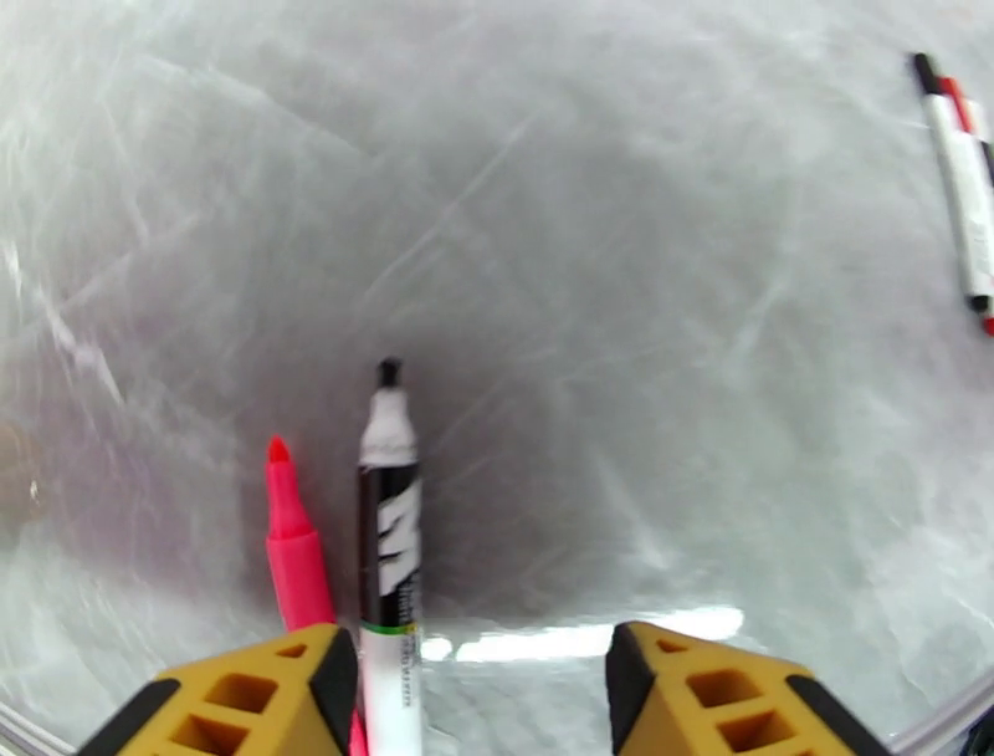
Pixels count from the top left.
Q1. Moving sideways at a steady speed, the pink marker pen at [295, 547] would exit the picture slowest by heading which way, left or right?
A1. right

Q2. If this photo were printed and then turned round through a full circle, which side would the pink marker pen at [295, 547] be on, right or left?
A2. left

